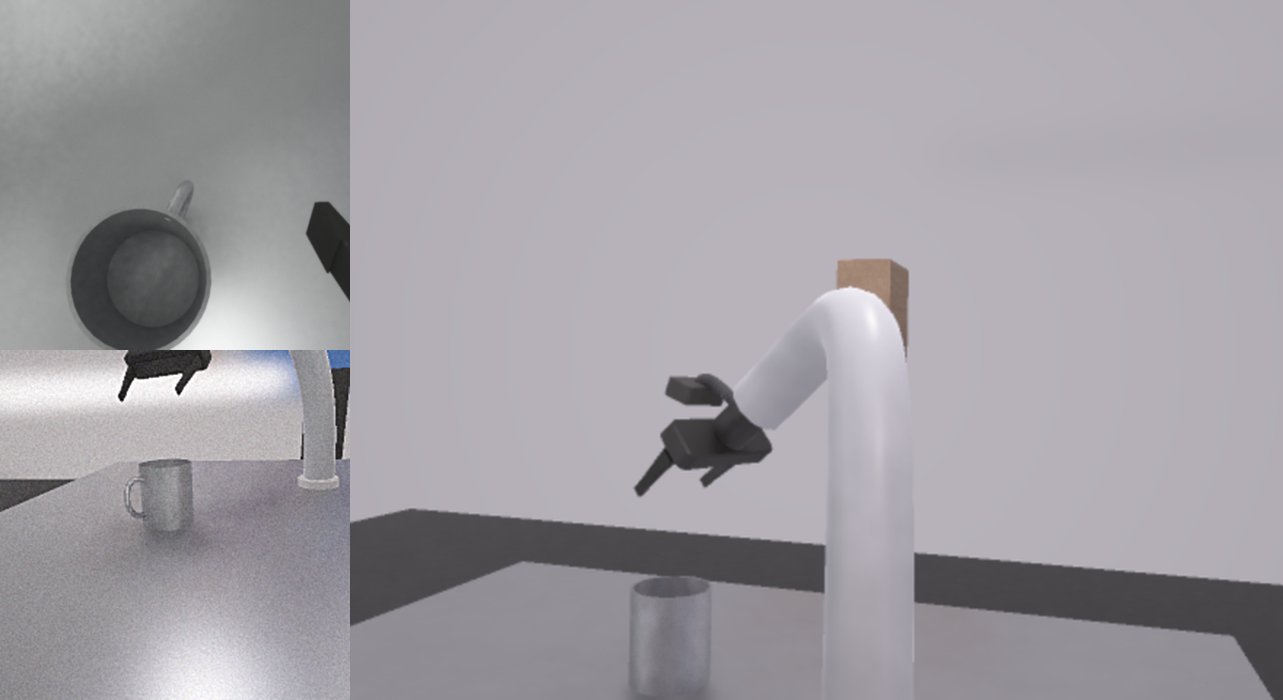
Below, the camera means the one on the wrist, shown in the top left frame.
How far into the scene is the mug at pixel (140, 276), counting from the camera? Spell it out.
thirty centimetres
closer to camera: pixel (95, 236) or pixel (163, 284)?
pixel (95, 236)
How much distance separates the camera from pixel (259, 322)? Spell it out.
twenty-nine centimetres
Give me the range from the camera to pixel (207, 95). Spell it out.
thirty-six centimetres
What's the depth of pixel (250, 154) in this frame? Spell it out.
thirty-four centimetres
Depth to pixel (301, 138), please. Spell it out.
thirty-four centimetres
